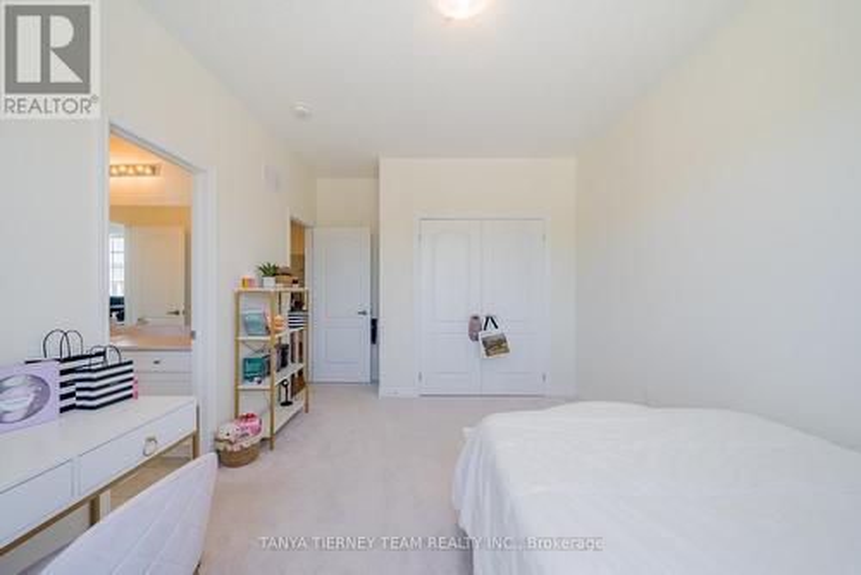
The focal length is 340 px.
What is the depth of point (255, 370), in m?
2.547
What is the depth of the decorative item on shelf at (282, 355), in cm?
290.2
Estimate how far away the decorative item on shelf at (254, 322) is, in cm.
253.5
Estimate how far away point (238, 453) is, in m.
2.219
